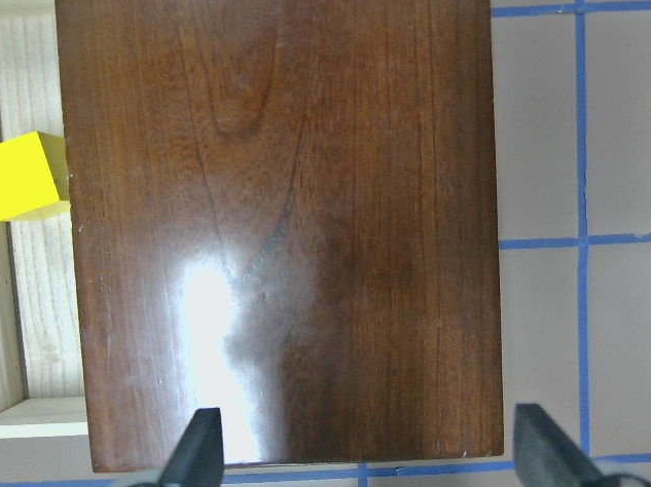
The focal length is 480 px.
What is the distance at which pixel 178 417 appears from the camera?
285 mm

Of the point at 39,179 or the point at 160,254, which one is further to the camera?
the point at 39,179

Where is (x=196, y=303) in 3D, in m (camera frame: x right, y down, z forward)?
(-0.075, 0.035, 0.280)

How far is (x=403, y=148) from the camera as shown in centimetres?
27.2

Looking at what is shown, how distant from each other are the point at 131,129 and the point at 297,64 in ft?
0.335

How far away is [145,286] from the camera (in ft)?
0.915

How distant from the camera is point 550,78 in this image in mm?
487

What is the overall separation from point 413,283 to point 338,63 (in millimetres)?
133

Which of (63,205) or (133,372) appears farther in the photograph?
(63,205)

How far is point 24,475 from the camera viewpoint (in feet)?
1.707

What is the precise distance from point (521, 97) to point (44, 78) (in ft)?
1.444

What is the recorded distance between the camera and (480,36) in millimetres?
269

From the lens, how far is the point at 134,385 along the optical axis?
11.15 inches

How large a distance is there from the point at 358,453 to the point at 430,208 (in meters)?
0.153

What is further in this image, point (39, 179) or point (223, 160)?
point (39, 179)

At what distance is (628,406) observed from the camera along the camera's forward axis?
0.510 metres

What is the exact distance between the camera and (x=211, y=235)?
277mm

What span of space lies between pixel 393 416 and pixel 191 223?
6.50 inches

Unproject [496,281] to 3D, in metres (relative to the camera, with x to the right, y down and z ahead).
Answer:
(0.100, 0.022, 0.278)

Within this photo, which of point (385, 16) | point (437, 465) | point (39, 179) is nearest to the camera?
point (385, 16)

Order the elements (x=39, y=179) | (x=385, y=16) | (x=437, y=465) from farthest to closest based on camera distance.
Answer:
(x=437, y=465), (x=39, y=179), (x=385, y=16)

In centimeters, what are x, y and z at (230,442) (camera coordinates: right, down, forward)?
(-5.7, 11.9, 28.6)

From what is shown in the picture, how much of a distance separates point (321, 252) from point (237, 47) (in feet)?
0.412
